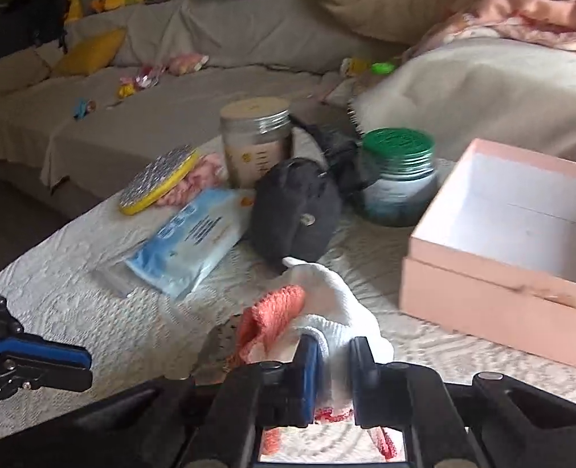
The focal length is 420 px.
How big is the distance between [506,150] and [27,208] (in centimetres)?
183.2

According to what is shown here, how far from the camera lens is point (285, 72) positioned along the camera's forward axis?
1173mm

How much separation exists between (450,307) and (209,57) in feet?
4.555

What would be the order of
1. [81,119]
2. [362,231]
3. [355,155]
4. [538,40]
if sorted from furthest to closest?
[81,119] > [538,40] > [362,231] > [355,155]

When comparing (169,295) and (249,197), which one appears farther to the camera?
(249,197)

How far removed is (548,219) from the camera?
37.2 centimetres

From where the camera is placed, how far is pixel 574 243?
13.27 inches

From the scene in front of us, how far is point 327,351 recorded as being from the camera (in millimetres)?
122

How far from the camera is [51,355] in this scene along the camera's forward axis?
19.6 centimetres

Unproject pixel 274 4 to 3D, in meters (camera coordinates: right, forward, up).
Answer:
(-0.054, 1.173, 0.706)

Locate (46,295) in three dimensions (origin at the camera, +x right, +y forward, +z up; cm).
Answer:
(-23.4, 35.9, -5.7)

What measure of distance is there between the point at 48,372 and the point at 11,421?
0.120 meters

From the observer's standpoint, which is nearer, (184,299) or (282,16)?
(184,299)

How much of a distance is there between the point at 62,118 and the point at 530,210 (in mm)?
1329

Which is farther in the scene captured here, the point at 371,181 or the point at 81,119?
the point at 81,119

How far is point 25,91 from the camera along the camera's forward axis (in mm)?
1590

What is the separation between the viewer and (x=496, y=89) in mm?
407

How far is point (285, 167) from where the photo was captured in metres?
0.325

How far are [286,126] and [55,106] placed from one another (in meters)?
1.282

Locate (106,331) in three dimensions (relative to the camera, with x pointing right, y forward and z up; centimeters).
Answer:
(-14.8, 31.5, -7.7)

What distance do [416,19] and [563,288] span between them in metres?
0.922

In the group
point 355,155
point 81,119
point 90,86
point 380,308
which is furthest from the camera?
point 90,86

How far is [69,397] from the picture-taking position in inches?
10.34
